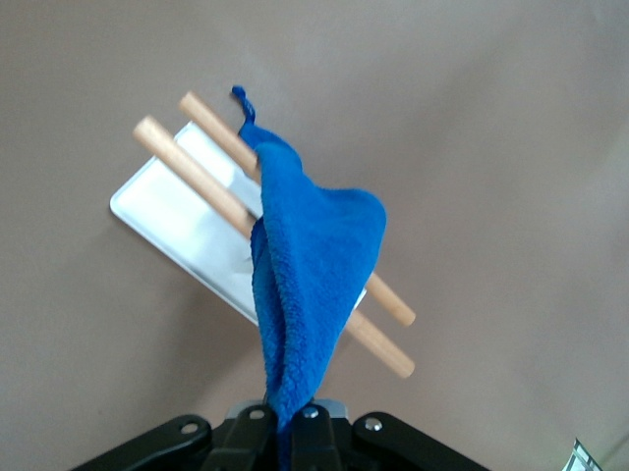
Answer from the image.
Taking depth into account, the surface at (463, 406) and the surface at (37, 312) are 45.1cm apart.
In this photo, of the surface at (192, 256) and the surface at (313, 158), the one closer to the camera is the surface at (192, 256).
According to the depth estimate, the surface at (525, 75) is 56.6cm from the camera.
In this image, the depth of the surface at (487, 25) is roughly 54.0cm.
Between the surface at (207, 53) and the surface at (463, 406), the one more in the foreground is the surface at (207, 53).
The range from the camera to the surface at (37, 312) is 28.7cm.
